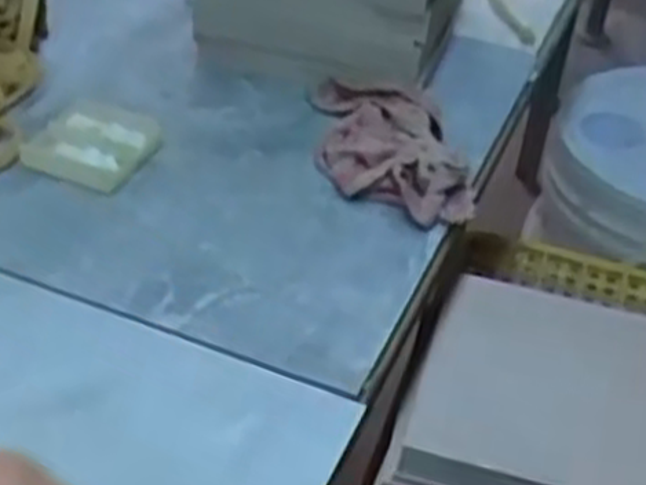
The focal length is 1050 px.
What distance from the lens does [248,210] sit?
0.668 metres

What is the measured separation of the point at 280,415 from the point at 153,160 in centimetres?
23.3

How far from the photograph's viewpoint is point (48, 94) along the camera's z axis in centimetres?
74.5

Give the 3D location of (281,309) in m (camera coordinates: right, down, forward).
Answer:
(-0.024, 0.038, 0.606)

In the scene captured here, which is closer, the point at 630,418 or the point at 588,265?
the point at 630,418

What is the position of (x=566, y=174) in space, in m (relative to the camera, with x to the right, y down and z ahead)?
(0.310, -0.087, 1.347)

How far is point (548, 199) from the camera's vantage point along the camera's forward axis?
1.437m

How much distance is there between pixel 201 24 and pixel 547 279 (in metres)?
0.647

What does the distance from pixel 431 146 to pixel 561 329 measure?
0.228m

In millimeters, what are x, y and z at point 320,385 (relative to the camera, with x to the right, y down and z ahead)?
(-1, 76, 562)

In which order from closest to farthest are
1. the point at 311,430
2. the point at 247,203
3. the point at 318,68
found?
the point at 311,430 → the point at 247,203 → the point at 318,68

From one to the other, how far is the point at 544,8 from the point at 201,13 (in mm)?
357

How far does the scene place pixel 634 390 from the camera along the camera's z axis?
857 millimetres

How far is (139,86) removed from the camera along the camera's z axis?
30.25 inches

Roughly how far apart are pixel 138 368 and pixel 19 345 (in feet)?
0.218

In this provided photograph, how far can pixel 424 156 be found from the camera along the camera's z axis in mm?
682

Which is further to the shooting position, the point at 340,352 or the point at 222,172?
the point at 222,172

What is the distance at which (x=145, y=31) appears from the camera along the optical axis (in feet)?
2.644

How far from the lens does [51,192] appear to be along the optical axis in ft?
2.183

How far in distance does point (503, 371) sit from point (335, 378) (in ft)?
1.094

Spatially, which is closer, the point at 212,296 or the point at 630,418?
the point at 212,296

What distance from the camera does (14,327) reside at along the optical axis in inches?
22.89

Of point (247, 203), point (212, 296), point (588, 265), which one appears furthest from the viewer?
point (588, 265)
